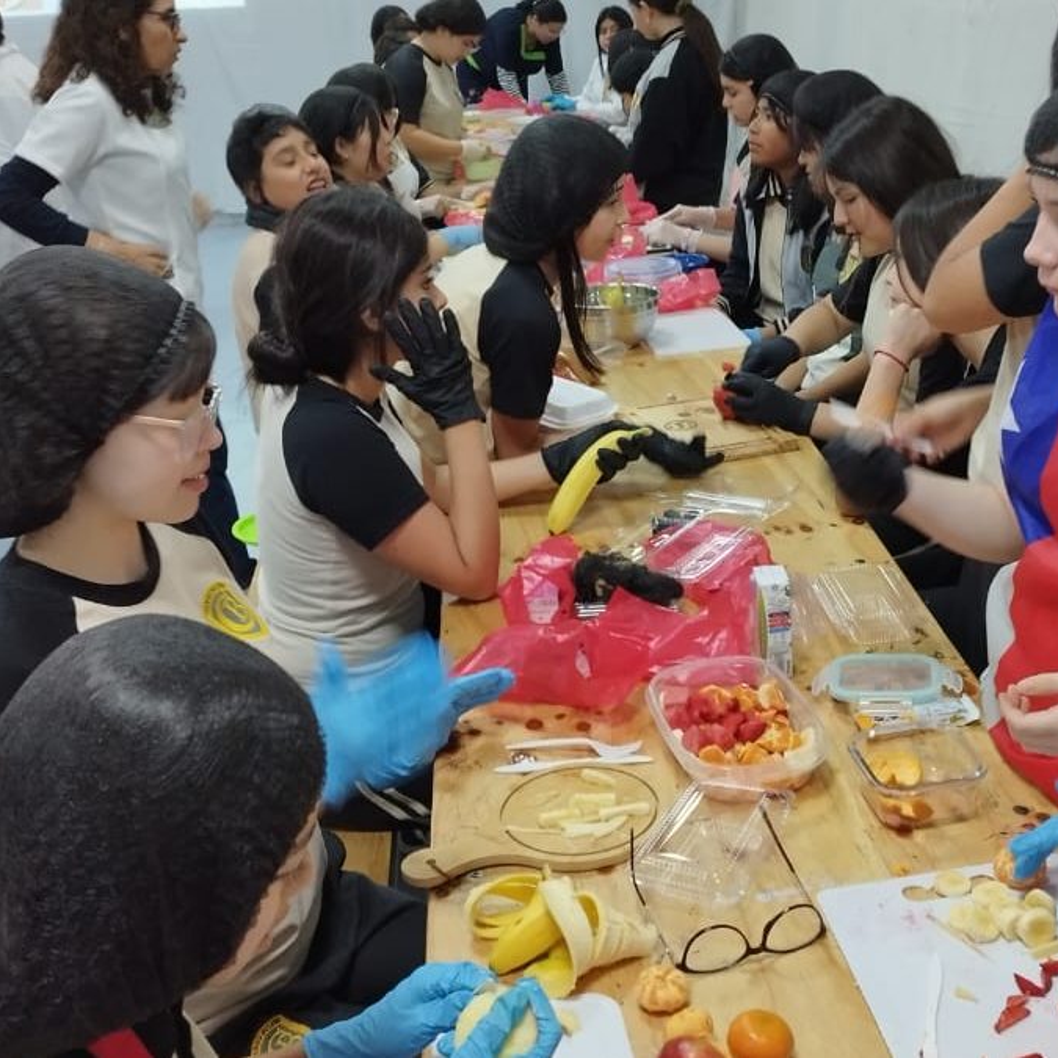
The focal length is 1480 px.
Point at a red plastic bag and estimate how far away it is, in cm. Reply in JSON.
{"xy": [565, 663], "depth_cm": 166.3}
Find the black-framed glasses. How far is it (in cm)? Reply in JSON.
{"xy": [734, 938], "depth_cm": 137.3}
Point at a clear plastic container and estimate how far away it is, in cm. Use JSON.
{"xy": [729, 677], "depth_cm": 168.9}
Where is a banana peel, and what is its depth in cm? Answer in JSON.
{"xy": [552, 930], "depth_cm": 133.9}
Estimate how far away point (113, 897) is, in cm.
104.5
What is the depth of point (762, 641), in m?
1.73
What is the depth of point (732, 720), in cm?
159.8
